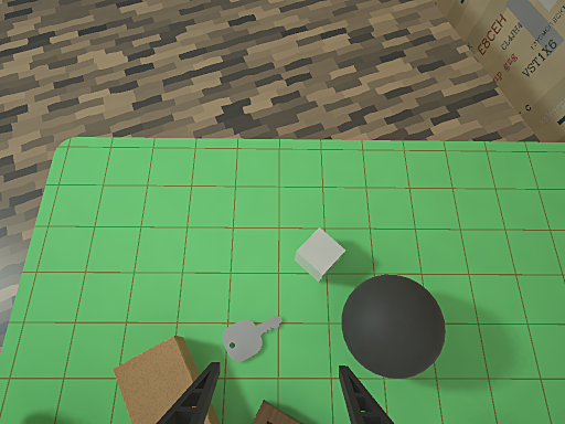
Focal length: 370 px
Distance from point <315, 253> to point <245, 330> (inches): 3.0
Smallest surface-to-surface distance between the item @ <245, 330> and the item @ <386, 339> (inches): 1.8
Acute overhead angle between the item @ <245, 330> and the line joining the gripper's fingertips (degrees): 29
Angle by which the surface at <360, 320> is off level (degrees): 51
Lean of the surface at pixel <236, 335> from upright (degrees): 90
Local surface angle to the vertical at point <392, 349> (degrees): 55
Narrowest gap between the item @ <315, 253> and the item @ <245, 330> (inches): 1.6
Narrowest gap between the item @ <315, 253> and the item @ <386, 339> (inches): 0.9
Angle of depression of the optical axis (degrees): 68
